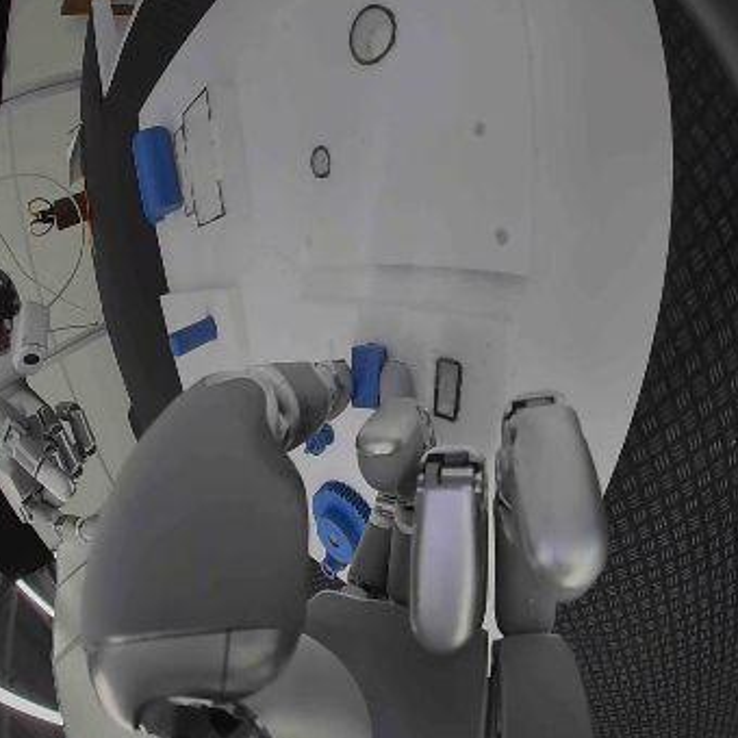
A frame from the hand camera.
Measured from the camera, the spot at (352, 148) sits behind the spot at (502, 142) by 1.2 inches.
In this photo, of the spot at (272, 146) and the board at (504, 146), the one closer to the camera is the board at (504, 146).
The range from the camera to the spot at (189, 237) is 8.9 inches.
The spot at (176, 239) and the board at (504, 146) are 11.0 inches apart.
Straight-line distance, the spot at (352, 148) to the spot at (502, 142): 2.4 inches.
